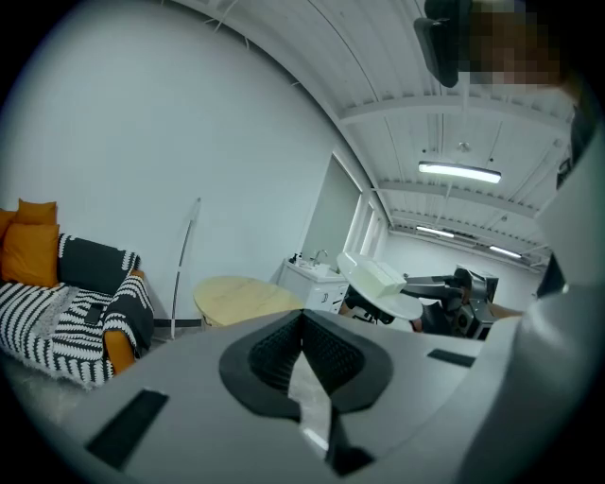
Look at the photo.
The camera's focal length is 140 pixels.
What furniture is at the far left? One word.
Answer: Couch
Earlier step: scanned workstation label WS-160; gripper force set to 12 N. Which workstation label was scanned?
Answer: WS-160
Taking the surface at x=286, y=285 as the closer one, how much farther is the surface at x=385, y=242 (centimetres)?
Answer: 340
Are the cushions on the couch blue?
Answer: No, they're orange.
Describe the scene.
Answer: A wide fisheye view shows a bright room with pale walls and a white beamed ceiling with strip lights. A couch with patterned black-and-white covers and orange cushions is on the left, near a round wooden table. A white cabinet with a tap and some dark robotic equipment are further back, with a gripper in the foreground.
